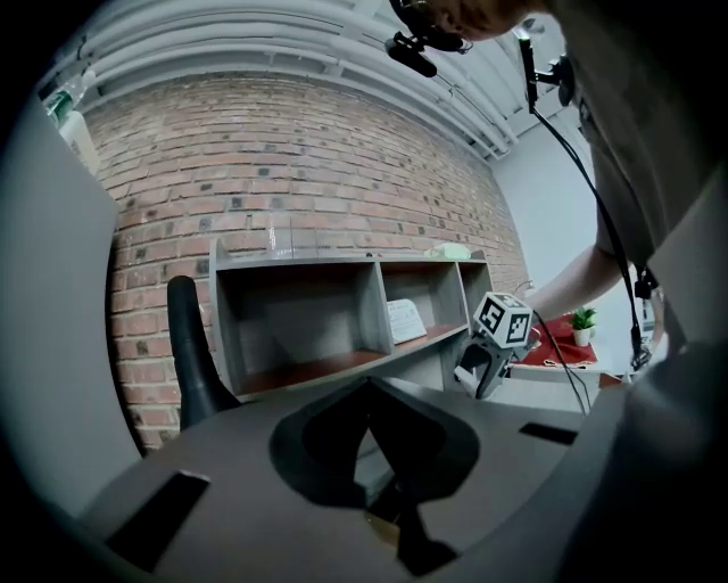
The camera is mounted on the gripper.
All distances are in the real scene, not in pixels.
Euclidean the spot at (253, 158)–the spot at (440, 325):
85.9 centimeters
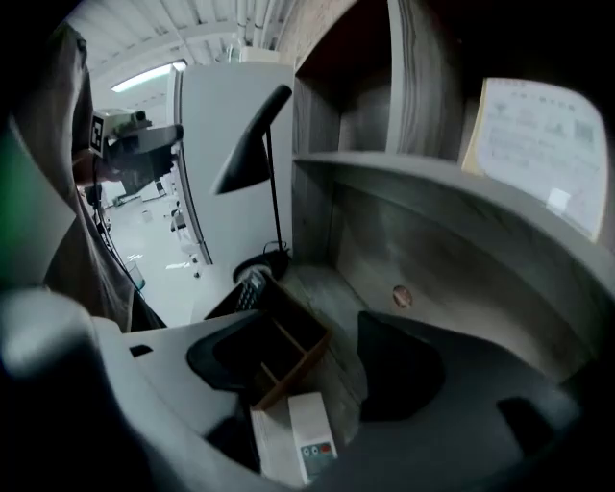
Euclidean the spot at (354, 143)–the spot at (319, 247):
35.1 centimeters
